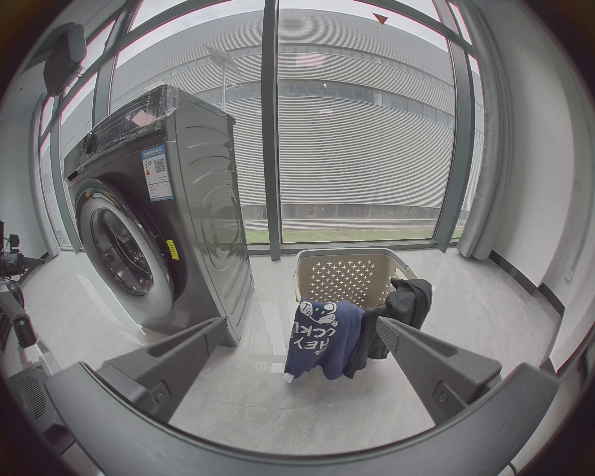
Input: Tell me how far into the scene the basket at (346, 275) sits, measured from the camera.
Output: Roughly 625 mm.
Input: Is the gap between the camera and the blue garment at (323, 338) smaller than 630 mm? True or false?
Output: true
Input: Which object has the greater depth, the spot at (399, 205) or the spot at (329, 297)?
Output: the spot at (399, 205)
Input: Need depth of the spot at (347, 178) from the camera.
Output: 1044 mm.
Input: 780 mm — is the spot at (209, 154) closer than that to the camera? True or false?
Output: true
